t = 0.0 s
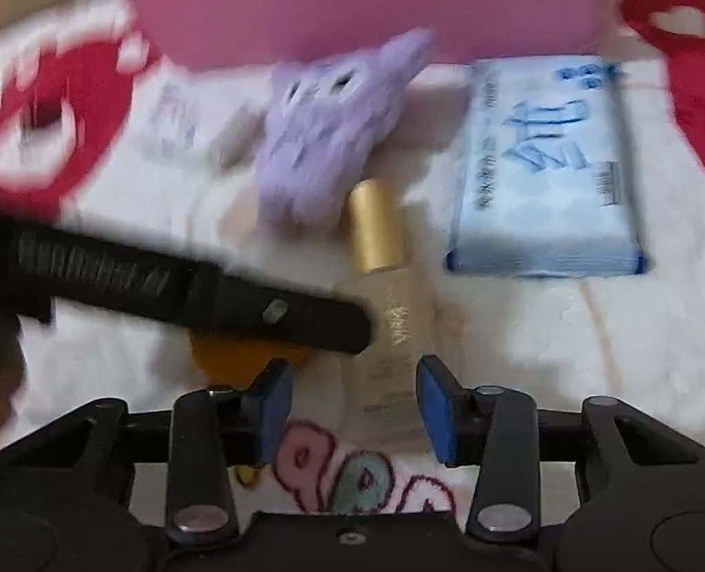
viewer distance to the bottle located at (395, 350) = 6.8 inches
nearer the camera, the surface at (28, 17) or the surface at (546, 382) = the surface at (546, 382)
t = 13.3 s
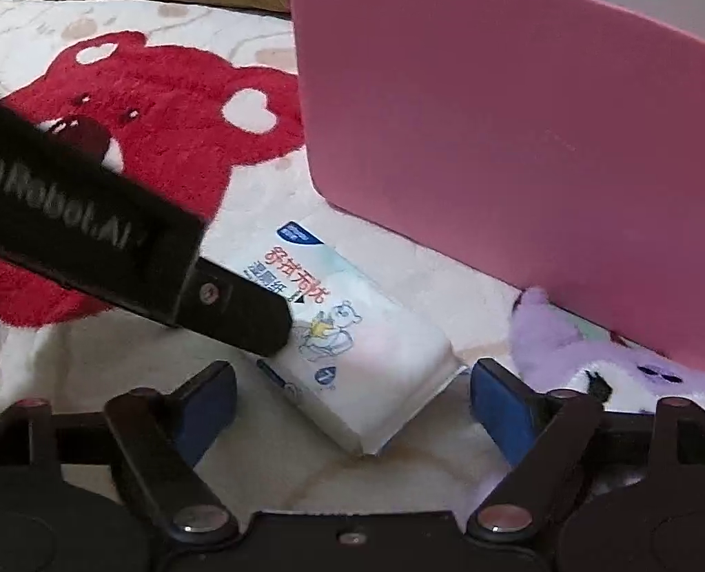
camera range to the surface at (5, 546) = 1.8 inches
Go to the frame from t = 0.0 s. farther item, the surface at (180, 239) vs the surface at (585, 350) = the surface at (180, 239)
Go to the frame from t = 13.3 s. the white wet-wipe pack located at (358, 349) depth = 5.9 inches
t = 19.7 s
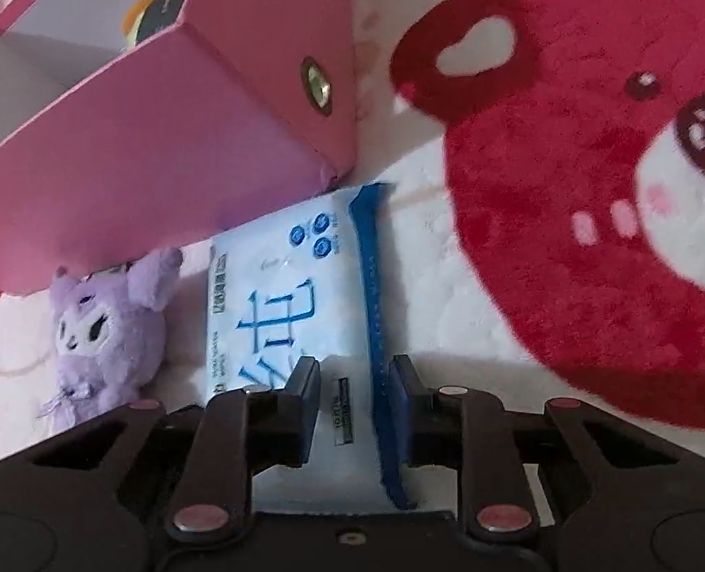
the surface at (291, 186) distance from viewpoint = 7.9 inches
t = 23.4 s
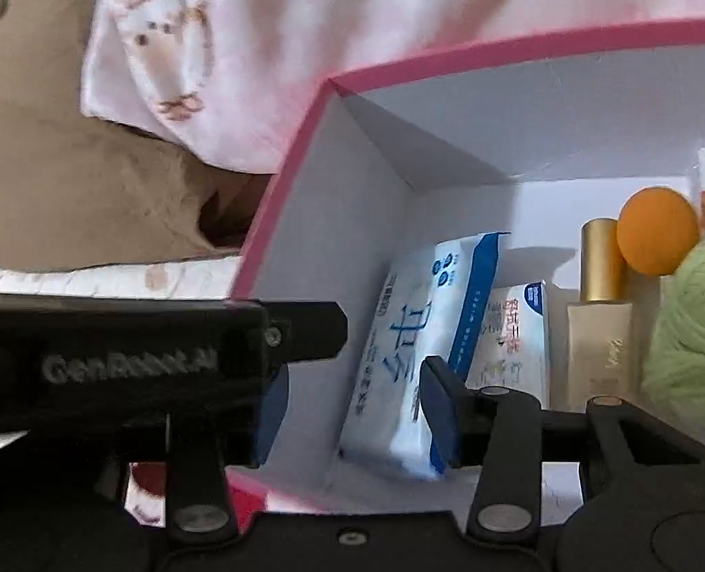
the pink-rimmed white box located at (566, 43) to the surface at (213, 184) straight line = 10.9 inches
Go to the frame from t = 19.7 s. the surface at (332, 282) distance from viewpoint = 6.9 inches
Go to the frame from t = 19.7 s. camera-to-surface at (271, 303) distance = 7.5 inches
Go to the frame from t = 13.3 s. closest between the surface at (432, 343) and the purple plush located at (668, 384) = the purple plush located at (668, 384)
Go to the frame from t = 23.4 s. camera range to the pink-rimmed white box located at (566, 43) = 7.6 inches
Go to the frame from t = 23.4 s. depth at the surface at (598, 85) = 8.2 inches
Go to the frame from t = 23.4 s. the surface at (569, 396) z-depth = 8.2 inches
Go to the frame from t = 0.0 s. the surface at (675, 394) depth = 6.3 inches
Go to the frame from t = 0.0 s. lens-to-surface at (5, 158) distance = 13.5 inches
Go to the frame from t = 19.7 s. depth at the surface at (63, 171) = 7.1 inches
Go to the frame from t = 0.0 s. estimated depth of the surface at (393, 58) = 9.0 inches
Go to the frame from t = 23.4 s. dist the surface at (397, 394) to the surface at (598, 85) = 7.0 inches
